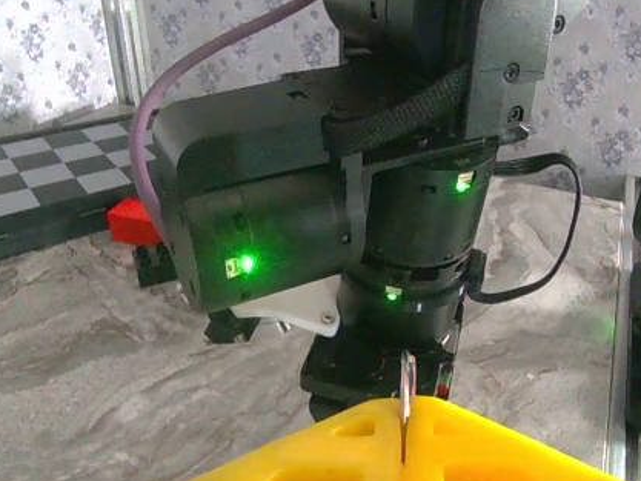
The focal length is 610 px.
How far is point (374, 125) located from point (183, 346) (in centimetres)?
30.7

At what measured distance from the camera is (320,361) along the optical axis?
27.5cm

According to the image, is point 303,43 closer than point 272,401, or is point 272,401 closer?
point 272,401

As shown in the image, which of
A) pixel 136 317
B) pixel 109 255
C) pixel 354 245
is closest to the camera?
pixel 354 245

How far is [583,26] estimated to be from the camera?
64.3 cm

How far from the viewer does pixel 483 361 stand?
0.430 metres

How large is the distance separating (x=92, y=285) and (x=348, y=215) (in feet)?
1.221

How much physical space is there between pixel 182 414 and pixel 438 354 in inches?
7.69

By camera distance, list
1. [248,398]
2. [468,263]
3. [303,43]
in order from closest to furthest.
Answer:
1. [468,263]
2. [248,398]
3. [303,43]

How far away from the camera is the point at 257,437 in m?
0.381

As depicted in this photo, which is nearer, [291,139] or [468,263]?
[291,139]

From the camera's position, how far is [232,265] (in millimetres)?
193

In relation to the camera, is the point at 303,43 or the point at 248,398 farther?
the point at 303,43

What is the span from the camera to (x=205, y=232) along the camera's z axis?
0.612 feet

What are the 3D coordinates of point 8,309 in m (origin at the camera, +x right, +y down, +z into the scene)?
(-0.237, 0.052, 0.493)

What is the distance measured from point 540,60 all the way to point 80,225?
48.5cm

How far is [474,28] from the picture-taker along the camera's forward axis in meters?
0.171

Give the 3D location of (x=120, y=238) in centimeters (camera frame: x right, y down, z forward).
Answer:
(-17.9, -0.2, 57.0)

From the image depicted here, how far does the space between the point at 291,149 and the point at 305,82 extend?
39mm

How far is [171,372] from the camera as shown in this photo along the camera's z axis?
1.412 ft

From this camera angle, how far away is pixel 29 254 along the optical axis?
558 millimetres

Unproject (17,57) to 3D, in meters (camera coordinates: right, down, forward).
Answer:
(-0.381, -0.232, 0.795)

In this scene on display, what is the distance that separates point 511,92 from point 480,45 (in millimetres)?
24
